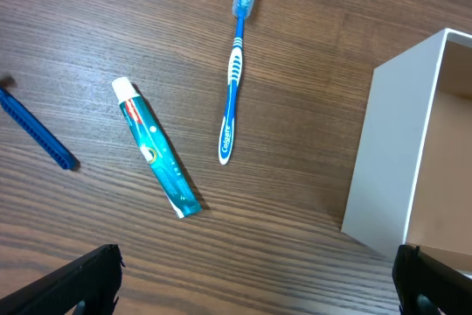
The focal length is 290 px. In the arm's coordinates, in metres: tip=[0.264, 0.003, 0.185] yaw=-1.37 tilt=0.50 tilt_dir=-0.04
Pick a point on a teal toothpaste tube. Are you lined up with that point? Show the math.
Teal toothpaste tube: at (150, 139)
Where the gripper would land: (232, 196)
Offset right in the picture ≈ -0.076 m
Offset up in the picture ≈ 0.055 m
Picture right, in the arm's axes = (cos(yaw), sin(yaw)) = (cos(-1.37), sin(-1.37)) = (0.199, -0.980)
Picture up, in the arm's axes = (-sin(yaw), cos(yaw)) = (0.980, 0.199)
Move = offset right * picture right + offset up * picture up = -0.076 * (0.199, -0.980) + 0.055 * (0.980, 0.199) = (0.039, 0.085) m
New position = tip + move = (0.264, 0.003) + (0.039, 0.085) = (0.303, 0.088) m
Distance to move = sqrt(0.039^2 + 0.085^2) = 0.094 m
Lined up (within 0.02 m)? 0.094 >= 0.02, so no
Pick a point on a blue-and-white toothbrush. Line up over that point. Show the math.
Blue-and-white toothbrush: at (238, 12)
Where the gripper would land: (232, 196)
Offset right in the picture ≈ 0.002 m
Offset up in the picture ≈ 0.186 m
Picture right, in the arm's axes = (cos(yaw), sin(yaw)) = (cos(-1.37), sin(-1.37)) = (0.199, -0.980)
Picture up, in the arm's axes = (-sin(yaw), cos(yaw)) = (0.980, 0.199)
Move = offset right * picture right + offset up * picture up = 0.002 * (0.199, -0.980) + 0.186 * (0.980, 0.199) = (0.183, 0.035) m
New position = tip + move = (0.264, 0.003) + (0.183, 0.035) = (0.447, 0.038) m
Distance to move = sqrt(0.183^2 + 0.035^2) = 0.186 m
Lined up before the move (within 0.02 m)? 0.186 >= 0.02, so no
